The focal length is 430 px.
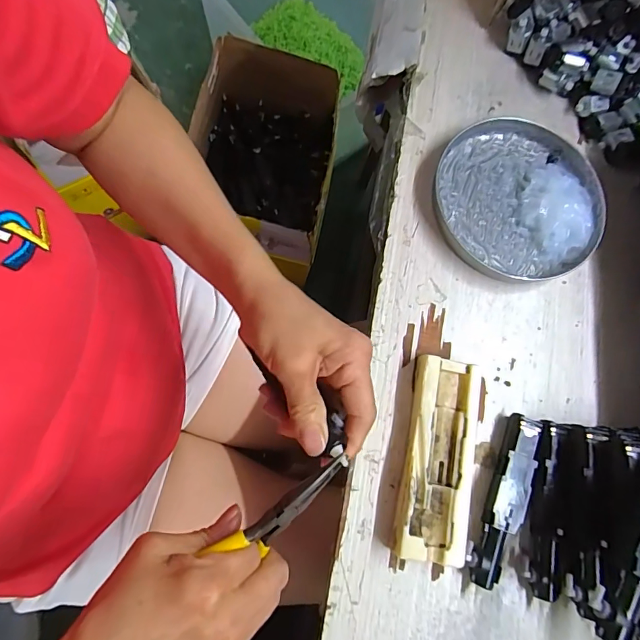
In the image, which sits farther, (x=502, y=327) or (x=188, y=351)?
(x=188, y=351)

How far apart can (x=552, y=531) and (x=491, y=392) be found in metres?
0.10

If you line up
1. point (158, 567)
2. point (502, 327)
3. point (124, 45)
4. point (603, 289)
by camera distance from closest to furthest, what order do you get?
point (158, 567)
point (124, 45)
point (502, 327)
point (603, 289)

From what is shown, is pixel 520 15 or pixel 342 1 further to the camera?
pixel 342 1

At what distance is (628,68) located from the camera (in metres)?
0.38

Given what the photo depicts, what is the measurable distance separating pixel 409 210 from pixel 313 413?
0.684 feet

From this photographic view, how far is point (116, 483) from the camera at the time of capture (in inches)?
13.48

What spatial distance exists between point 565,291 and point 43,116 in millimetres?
386

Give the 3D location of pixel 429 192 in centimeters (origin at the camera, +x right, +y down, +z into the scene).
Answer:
(9.5, -11.0, 36.9)

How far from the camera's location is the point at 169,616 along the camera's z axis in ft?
0.62

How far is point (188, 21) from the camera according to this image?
1138 mm

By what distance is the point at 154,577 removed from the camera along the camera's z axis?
198 mm

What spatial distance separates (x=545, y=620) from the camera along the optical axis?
304 mm

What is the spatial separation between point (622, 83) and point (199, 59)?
1.10 meters

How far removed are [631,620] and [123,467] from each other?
352 millimetres

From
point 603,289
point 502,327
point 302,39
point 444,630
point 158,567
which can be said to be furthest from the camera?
point 302,39

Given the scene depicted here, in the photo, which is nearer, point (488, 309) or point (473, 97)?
point (488, 309)

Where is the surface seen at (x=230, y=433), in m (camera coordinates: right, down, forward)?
(-0.097, 0.122, 0.459)

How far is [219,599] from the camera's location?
19.3 cm

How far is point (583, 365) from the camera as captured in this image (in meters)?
0.35

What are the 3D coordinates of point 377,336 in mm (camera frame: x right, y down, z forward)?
(45, 13, 334)

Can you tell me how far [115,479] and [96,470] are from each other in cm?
2.5

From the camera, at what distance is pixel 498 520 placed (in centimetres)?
29.6
